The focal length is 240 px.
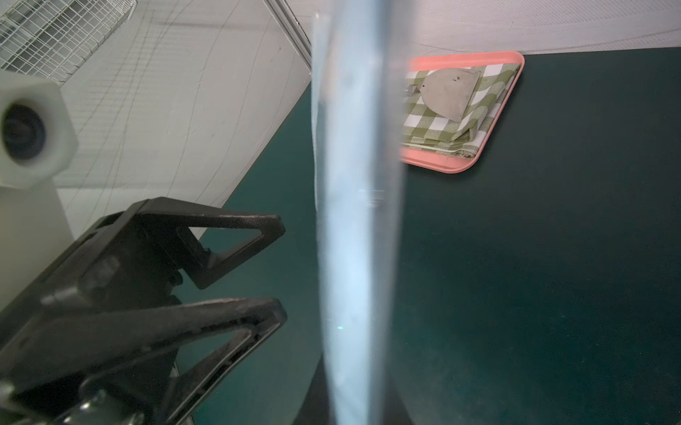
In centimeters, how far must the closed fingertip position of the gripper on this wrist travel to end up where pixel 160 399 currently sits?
8.9

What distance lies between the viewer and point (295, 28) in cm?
62.5

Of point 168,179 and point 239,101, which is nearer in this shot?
point 168,179

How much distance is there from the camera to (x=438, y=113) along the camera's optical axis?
0.393 m

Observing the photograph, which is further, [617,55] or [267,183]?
[267,183]

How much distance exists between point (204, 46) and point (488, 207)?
0.626 m

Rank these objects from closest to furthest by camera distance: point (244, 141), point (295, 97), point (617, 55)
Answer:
point (617, 55)
point (244, 141)
point (295, 97)

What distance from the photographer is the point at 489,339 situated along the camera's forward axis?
0.242m

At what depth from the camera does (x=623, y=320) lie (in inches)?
8.07

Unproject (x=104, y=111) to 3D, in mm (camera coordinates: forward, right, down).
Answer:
(446, -458, -168)

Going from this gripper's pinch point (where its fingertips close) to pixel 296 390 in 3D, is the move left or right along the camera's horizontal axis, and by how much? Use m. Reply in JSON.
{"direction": "left", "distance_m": 0.068}

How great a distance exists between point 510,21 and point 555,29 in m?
0.065

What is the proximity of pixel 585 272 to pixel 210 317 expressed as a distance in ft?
1.036

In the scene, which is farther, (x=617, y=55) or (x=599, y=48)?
(x=599, y=48)

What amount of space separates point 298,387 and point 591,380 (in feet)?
0.993

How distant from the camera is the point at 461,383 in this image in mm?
237

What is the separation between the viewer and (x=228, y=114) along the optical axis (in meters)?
0.590

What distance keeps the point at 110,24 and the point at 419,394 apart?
27.27 inches

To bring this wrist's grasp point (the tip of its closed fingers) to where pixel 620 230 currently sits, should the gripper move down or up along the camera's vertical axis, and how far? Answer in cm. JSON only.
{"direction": "up", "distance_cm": 2.9}

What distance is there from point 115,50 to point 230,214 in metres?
0.516

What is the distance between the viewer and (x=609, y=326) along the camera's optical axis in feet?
0.681

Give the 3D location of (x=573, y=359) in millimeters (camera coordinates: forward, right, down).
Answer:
(208, 197, 125)

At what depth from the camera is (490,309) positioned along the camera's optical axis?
0.253 metres

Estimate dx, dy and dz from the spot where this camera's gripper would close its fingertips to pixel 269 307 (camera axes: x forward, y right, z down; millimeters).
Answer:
(17, -38, -7)

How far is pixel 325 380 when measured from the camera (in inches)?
2.68

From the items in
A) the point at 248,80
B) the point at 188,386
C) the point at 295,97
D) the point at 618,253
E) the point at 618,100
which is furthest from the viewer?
the point at 295,97

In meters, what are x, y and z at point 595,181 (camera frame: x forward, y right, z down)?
(0.261, 0.271, -0.027)
